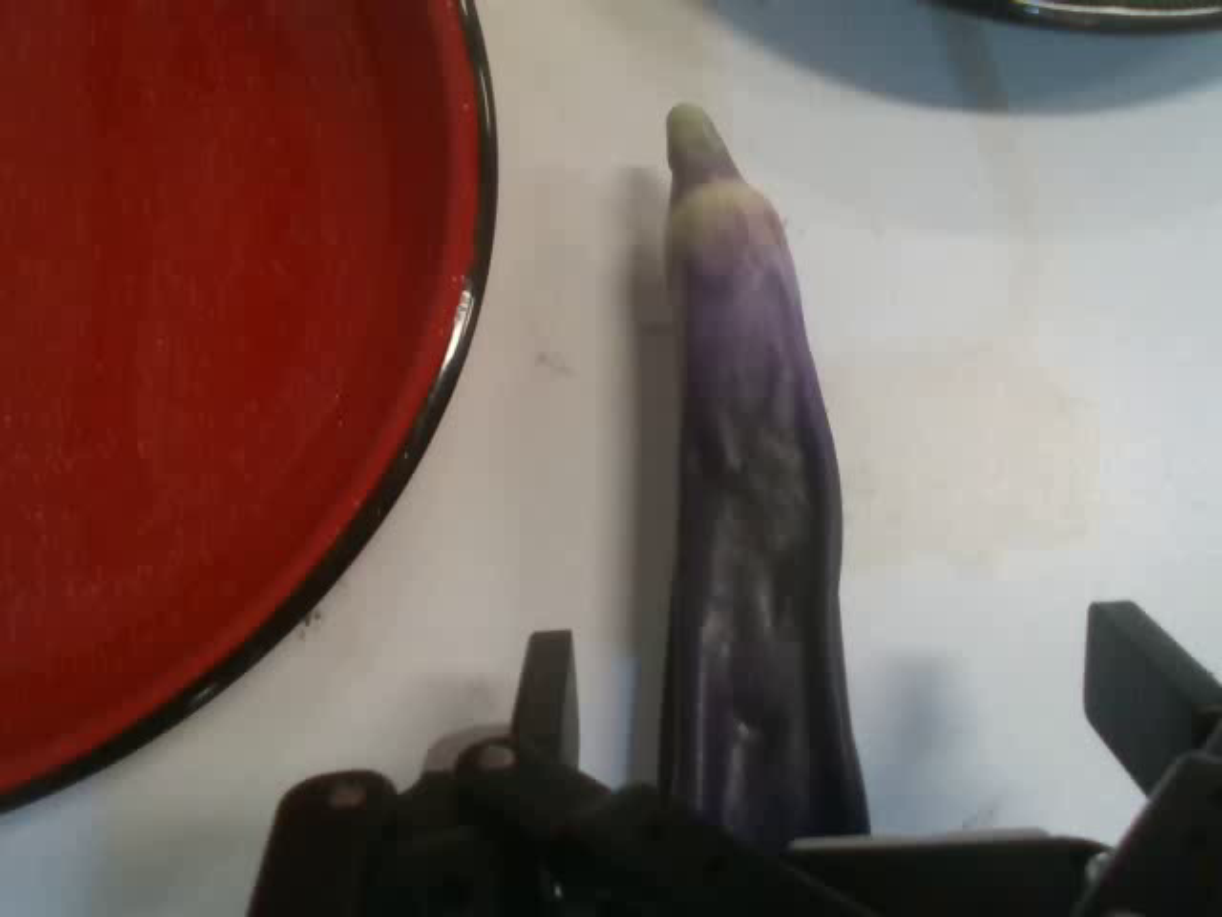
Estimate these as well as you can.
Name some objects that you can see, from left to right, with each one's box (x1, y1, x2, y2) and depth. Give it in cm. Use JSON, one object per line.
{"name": "red plate", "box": [0, 0, 495, 806], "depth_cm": 24.0}
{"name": "purple eggplant", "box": [659, 105, 869, 852], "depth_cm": 20.0}

